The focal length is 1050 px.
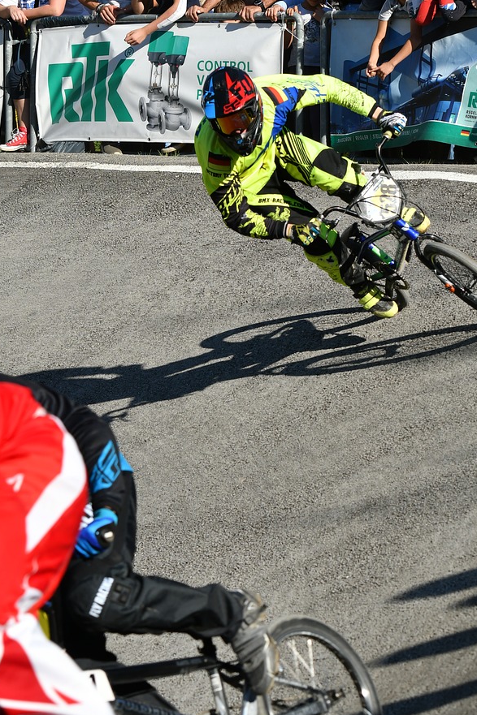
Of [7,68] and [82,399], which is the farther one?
[7,68]

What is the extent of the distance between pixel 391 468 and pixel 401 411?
0.71 meters

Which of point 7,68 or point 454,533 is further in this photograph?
point 7,68

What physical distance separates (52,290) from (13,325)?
2.18ft

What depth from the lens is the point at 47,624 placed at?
3.50 metres

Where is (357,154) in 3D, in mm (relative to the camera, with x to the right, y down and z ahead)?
(1250, -2124, 10927)

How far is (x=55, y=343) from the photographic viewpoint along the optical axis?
8.57m

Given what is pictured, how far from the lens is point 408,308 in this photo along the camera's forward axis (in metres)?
8.21

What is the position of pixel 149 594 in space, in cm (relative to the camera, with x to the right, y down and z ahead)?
(-30, 79, 357)

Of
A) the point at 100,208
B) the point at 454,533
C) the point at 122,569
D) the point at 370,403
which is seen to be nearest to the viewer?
the point at 122,569

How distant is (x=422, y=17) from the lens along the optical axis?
32.5ft

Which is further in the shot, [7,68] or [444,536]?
[7,68]

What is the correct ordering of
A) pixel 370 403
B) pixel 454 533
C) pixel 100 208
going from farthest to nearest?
pixel 100 208, pixel 370 403, pixel 454 533

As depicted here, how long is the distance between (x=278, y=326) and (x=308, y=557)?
2.98 m

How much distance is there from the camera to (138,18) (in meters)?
11.3

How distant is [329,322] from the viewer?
8237 millimetres

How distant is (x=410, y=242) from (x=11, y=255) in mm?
4467

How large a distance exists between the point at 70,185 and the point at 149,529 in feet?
20.0

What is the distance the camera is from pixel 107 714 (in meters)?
2.74

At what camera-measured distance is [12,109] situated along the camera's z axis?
12414mm

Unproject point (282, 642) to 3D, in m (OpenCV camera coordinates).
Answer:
(0.16, 1.07, 4.02)

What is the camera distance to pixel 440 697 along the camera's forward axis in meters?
4.32

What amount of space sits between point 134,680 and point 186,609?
1.01ft
